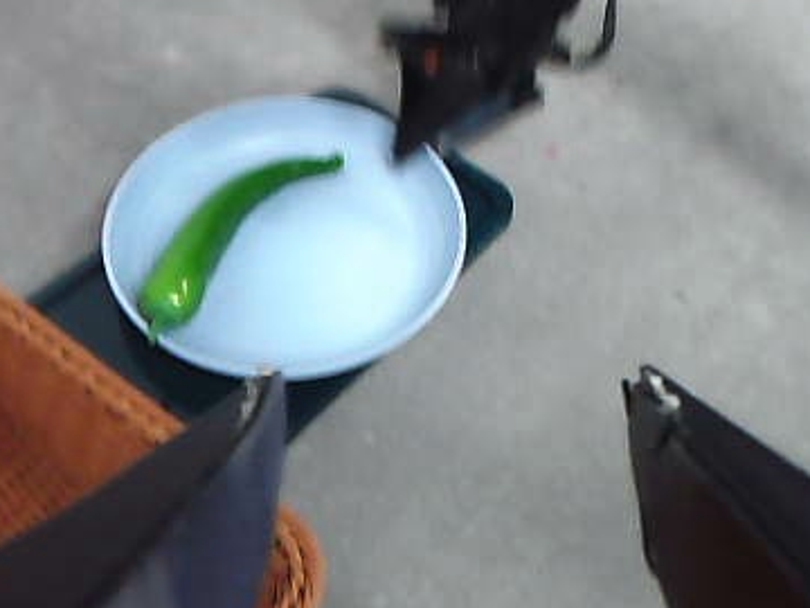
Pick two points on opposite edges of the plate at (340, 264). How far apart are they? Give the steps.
Physical size ≈ 20.7 cm
Edge pixels: (102, 238), (464, 238)
Size in pixels = 464 - 102 = 362 px
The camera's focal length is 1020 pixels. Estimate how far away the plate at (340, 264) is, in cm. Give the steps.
Depth = focal length * physical size / size in pixels = 1020 * 20.7 / 362 = 58.3 cm
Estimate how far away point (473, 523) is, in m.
0.505
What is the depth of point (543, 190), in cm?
66.1
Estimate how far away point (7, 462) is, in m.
0.493
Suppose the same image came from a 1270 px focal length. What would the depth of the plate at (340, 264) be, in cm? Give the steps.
Depth = focal length * physical size / size in pixels = 1270 * 20.7 / 362 = 72.6 cm
